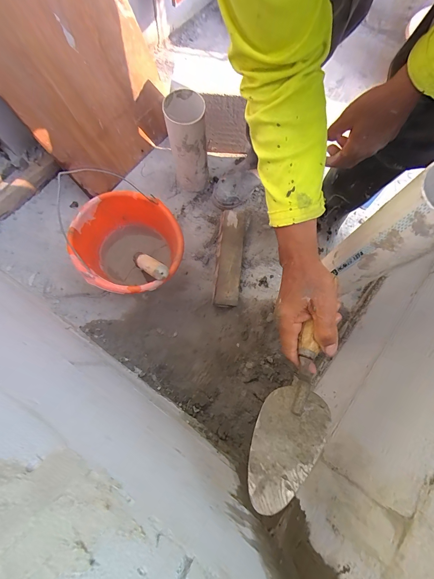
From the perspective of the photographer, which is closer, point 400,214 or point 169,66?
point 400,214

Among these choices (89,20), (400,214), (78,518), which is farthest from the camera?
(89,20)

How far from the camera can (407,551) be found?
0.737ft

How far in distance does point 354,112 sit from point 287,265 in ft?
0.804

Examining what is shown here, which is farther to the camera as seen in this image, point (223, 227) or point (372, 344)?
point (223, 227)

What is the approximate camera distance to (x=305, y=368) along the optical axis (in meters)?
0.318

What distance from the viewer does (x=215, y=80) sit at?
101.3 centimetres

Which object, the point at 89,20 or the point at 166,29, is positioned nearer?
the point at 89,20

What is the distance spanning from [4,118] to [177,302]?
631 millimetres

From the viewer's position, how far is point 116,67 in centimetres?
67.0

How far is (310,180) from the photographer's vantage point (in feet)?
1.051

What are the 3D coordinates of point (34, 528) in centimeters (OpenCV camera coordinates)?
(-9.9, 12.9, 15.1)

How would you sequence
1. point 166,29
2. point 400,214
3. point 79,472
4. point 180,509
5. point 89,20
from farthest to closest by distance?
point 166,29, point 89,20, point 180,509, point 400,214, point 79,472

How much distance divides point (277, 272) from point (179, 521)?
1.897ft

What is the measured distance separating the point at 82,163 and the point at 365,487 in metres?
0.843

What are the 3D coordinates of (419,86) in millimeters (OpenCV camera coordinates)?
(237, -238, 327)

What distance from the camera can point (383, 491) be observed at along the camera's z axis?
11.14 inches

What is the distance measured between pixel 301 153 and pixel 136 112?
2.076 feet

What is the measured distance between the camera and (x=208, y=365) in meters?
0.692

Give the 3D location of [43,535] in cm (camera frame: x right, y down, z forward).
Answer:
(-9.3, 13.2, 15.0)

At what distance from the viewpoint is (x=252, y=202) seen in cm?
81.8

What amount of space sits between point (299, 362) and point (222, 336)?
0.398 meters

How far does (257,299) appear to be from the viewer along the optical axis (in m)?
0.745
